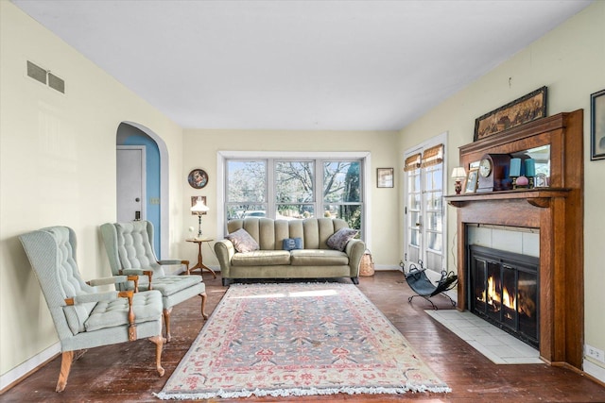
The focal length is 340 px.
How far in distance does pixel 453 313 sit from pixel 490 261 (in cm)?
75

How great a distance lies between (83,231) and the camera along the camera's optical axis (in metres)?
3.21

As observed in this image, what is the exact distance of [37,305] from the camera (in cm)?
263

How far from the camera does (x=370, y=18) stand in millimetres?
2586

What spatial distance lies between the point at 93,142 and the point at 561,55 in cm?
430

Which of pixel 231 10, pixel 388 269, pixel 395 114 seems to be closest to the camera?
pixel 231 10

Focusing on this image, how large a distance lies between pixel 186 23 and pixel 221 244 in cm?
320

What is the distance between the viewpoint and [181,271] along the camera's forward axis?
598cm

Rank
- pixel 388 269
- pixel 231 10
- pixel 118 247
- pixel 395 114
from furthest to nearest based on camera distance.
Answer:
pixel 388 269, pixel 395 114, pixel 118 247, pixel 231 10

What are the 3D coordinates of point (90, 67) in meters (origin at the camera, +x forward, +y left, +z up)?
(3.36, 2.12, 1.34)

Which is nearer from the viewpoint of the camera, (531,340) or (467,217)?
(531,340)

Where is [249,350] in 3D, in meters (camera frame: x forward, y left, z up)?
(2.83, 0.45, -1.26)

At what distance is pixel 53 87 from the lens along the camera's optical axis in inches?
111

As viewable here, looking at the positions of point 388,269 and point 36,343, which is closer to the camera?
point 36,343

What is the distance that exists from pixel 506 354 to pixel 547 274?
745 mm

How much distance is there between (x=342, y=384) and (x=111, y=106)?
3.65 m

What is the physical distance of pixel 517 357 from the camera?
2695 mm

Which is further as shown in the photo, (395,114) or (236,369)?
(395,114)

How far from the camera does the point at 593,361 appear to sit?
7.85 ft

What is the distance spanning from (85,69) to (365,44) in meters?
2.70

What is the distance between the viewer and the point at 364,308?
3977 millimetres

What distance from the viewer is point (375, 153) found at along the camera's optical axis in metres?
6.47

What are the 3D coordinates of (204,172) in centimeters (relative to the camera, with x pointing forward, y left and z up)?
(625, 182, 55)
